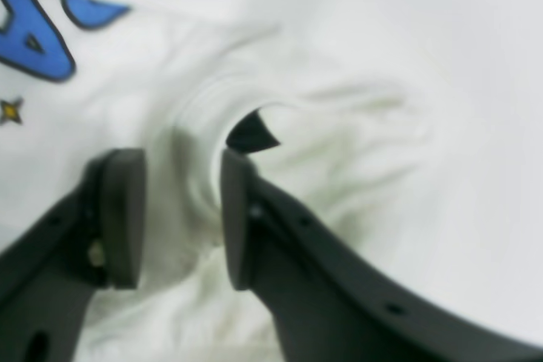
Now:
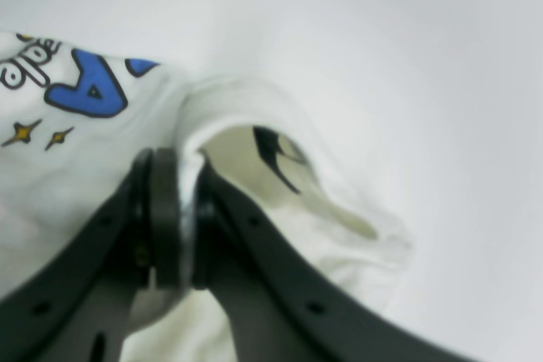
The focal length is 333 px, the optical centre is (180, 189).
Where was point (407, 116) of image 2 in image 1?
[527, 78]
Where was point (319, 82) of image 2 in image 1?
[395, 30]
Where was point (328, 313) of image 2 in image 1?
on the gripper
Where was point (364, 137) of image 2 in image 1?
[459, 109]
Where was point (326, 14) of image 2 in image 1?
out of view
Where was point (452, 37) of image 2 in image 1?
out of view
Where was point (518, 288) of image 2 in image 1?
out of view
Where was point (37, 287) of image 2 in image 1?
on the gripper
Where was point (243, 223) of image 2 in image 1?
on the gripper
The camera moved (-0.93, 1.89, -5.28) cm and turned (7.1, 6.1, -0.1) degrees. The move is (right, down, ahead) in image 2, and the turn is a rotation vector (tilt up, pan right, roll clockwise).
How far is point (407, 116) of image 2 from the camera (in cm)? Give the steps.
Same point in image 1: (527, 78)
Lens distortion: too large to triangulate
Estimated depth ≈ 23.8 cm
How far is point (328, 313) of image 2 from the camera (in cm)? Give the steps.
Same point in image 1: it moves with the camera, so can't triangulate
Estimated depth ≈ 5.7 cm
